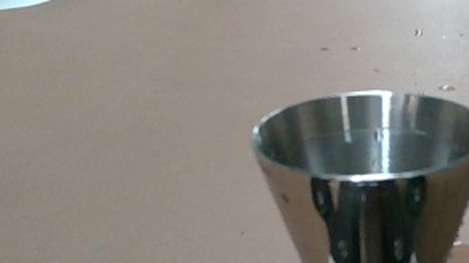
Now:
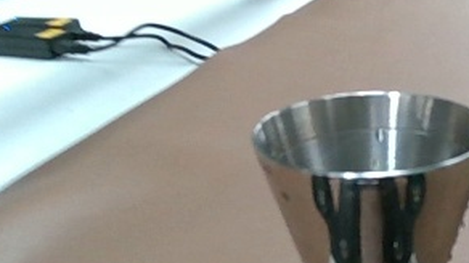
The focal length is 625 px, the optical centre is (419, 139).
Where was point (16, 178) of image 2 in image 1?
out of view
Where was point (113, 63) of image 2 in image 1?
out of view
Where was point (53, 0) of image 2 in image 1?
out of view
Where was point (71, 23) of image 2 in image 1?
out of view
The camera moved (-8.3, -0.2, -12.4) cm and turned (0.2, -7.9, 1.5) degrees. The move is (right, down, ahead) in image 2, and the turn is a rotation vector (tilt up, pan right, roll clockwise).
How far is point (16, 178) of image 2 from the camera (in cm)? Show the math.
In image 1: out of view, so can't triangulate
Depth ≈ 52.9 cm
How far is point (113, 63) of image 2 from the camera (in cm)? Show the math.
In image 1: out of view, so can't triangulate
Depth ≈ 80.7 cm
